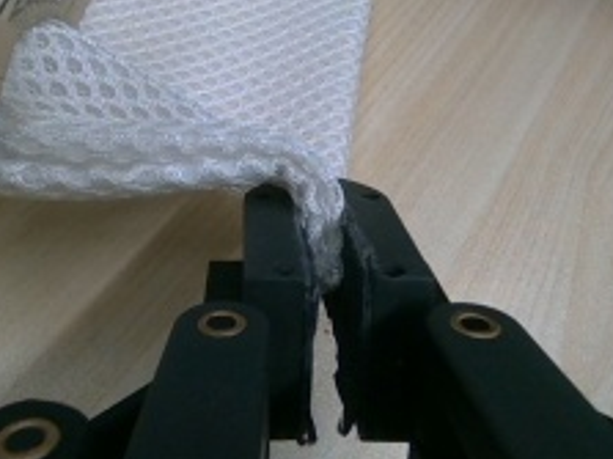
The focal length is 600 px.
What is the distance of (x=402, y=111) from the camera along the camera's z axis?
0.513 ft

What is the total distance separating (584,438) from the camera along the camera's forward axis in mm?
56

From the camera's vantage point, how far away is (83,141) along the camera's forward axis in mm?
97

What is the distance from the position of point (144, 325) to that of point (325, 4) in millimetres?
100

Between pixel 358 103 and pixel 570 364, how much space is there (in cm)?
7.9

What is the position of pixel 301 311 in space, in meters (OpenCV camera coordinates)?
(-0.001, 0.010, 0.076)

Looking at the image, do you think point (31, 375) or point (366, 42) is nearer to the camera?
point (31, 375)

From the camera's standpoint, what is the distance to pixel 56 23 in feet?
0.36

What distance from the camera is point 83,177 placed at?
0.298 feet

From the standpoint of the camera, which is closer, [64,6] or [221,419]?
[221,419]

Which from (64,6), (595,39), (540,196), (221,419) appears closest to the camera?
(221,419)

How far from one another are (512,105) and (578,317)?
0.196 feet

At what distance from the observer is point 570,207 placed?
0.16m

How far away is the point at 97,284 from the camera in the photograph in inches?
4.52

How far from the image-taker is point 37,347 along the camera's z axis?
0.351 ft

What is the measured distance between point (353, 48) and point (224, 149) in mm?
75

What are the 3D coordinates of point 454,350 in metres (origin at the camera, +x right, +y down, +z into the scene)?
(0.016, 0.013, 0.068)

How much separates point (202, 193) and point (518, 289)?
0.08 meters

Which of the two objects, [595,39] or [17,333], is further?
[595,39]

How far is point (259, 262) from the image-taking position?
0.08 metres

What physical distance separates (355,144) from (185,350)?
9.3 cm

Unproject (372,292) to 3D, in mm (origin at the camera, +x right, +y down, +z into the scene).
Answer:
(8, 8, 77)

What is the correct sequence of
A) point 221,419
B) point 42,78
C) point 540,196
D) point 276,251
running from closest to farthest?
point 221,419 → point 276,251 → point 42,78 → point 540,196
